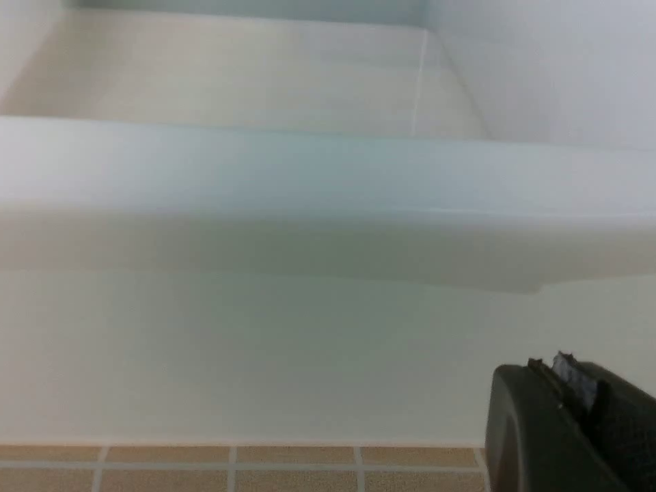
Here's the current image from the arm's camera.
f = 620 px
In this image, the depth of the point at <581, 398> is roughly 10.2 cm.
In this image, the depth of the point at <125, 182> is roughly 12.4 cm.
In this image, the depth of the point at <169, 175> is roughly 12.6 cm.
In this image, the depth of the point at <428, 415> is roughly 20.6 cm.
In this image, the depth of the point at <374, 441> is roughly 22.5 cm.
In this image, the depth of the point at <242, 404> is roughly 19.6 cm.
